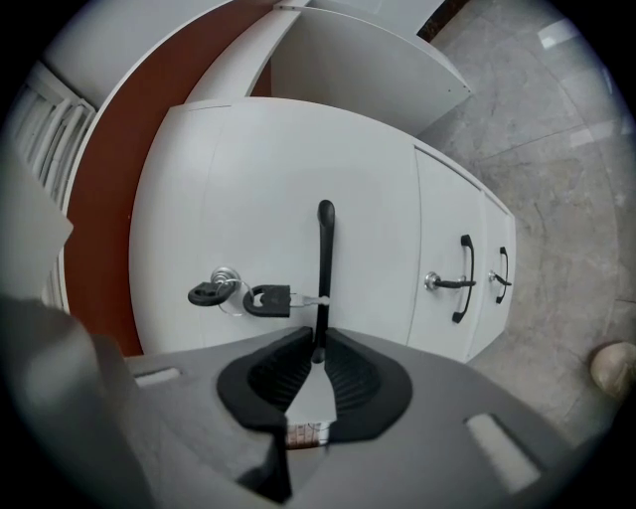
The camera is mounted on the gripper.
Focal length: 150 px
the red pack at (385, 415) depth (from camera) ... red pack not found
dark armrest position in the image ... no dark armrest in this image
lens-to-black bar handle at (325, 263) distance ... 10.8 cm
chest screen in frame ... false
depth reading for the spot at pixel (227, 258) ... 10.0 cm
